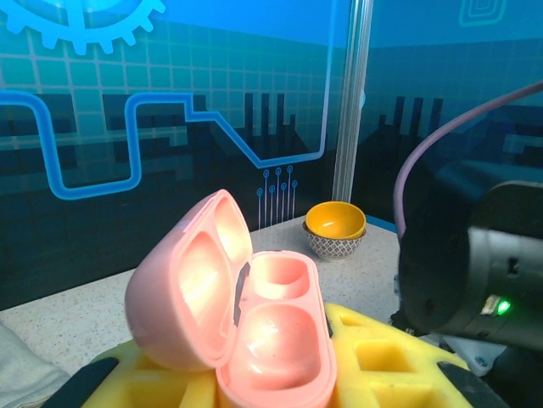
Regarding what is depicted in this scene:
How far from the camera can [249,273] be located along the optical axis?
0.091m

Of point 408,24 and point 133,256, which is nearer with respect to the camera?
point 133,256

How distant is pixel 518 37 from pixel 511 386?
0.648 metres

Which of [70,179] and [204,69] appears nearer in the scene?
[70,179]

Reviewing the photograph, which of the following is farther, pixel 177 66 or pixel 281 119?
pixel 281 119

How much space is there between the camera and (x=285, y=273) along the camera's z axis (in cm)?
9.9

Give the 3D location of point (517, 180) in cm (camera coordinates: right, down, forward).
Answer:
(7.9, -0.7, 10.5)

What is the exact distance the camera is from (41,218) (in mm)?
468

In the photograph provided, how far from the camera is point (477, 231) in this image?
4.34 inches

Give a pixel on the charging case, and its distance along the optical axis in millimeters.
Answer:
(271, 341), 67 millimeters

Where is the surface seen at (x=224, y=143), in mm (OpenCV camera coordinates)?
(-91, -117, 644)

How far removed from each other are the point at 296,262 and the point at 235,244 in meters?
0.019

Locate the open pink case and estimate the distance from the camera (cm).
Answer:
(255, 323), 7.0 cm

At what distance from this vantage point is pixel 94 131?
48.6 cm

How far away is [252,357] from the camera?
63mm

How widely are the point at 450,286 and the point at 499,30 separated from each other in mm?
689

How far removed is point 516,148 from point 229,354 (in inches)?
28.97

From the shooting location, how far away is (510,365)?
6.67 inches

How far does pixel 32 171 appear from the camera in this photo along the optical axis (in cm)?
44.7
